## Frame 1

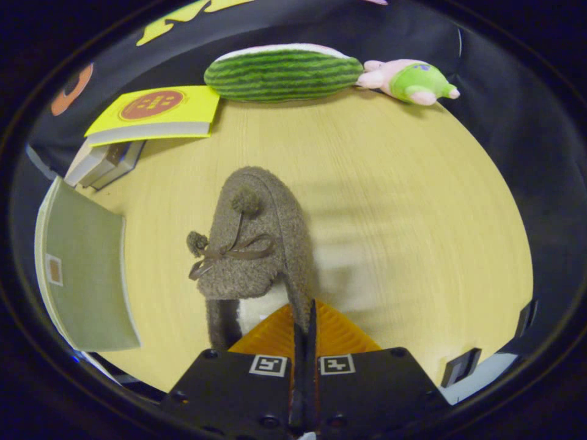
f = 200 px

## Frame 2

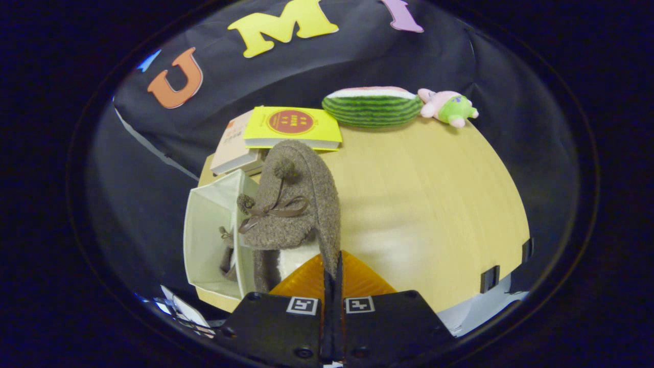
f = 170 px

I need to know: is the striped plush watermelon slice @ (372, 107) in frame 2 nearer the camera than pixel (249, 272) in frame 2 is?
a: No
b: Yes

a

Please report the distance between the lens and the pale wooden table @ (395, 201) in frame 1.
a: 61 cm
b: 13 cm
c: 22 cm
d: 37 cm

c

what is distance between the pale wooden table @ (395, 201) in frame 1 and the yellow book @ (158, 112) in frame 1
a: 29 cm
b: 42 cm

b

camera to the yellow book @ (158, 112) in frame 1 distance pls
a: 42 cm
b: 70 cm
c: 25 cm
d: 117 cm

c

